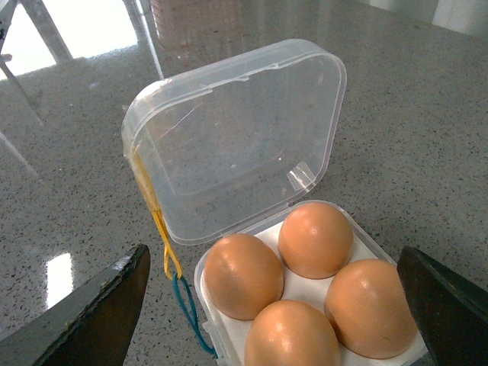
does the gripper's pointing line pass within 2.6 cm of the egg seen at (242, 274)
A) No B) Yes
A
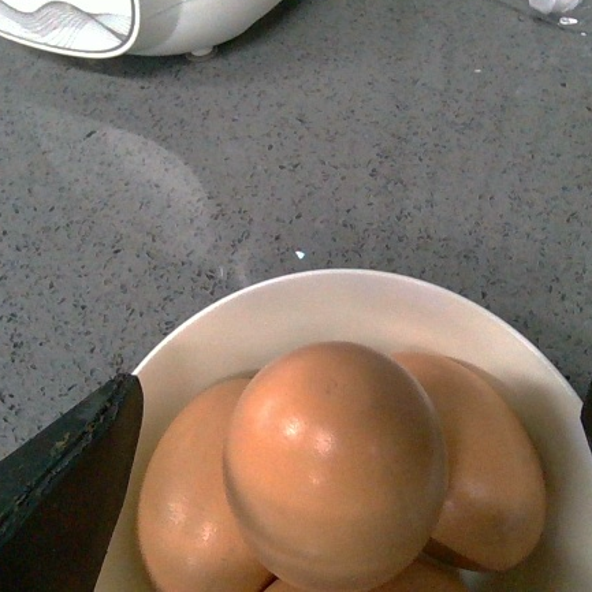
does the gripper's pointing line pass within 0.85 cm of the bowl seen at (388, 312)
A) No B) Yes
A
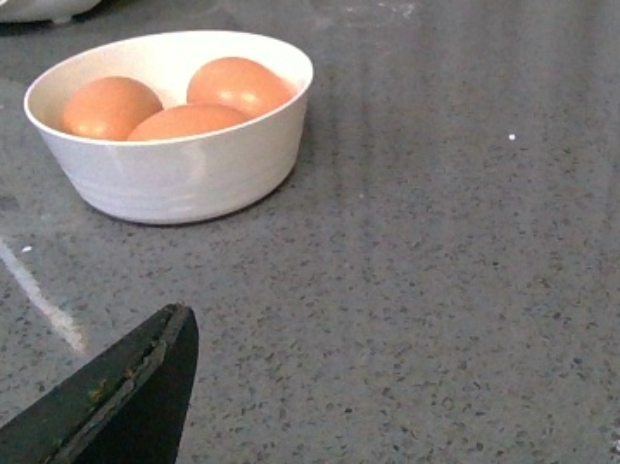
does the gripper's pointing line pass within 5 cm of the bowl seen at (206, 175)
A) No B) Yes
A
